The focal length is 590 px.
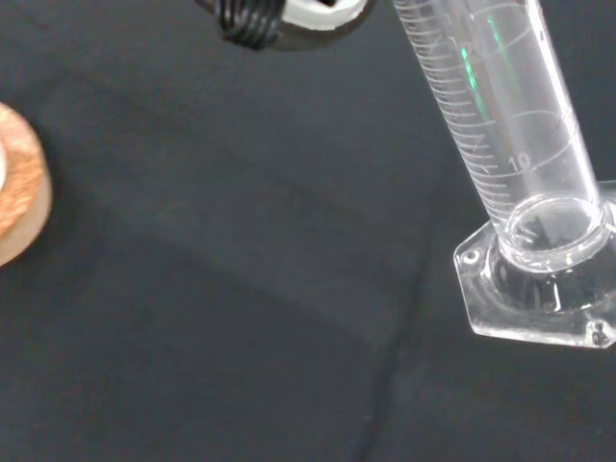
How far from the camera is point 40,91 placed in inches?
12.29

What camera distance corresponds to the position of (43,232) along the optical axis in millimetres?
284

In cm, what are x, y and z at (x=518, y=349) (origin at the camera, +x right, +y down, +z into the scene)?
(11.5, 6.6, 32.9)

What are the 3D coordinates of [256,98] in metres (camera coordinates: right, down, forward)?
(-0.032, -0.079, 0.348)

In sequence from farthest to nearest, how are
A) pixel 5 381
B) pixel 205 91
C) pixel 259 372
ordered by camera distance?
pixel 205 91 > pixel 259 372 > pixel 5 381

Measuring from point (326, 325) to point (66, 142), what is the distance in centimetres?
16.4

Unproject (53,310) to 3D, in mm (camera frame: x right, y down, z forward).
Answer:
(-118, 36, 271)

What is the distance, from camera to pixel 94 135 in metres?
0.311

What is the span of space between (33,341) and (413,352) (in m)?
0.184

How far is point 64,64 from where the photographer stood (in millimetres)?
322

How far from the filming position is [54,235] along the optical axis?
28.5 centimetres

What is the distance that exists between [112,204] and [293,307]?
0.346ft

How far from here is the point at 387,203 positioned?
344 mm

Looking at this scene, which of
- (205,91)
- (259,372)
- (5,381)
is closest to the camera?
(5,381)

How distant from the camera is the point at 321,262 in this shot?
0.318 metres

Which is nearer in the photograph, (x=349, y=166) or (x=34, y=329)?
(x=34, y=329)

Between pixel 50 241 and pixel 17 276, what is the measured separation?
0.022 metres

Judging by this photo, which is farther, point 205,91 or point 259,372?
point 205,91

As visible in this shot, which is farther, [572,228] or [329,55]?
[329,55]

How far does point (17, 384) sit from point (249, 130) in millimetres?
175

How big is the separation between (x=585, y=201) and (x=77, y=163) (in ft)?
0.803

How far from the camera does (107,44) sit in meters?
0.334

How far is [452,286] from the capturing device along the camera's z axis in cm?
33.4
